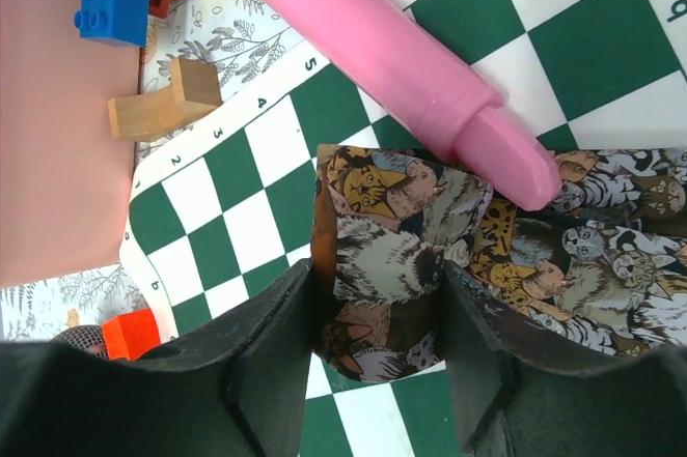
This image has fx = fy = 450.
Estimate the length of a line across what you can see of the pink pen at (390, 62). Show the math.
Physical span ≈ 3.1 cm
Edges: (366, 92), (420, 28)
Apparent span = √((420 - 366)² + (92 - 28)²) = 84 px
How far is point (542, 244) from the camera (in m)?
0.16
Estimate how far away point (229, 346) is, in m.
0.07
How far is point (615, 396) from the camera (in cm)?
3.7
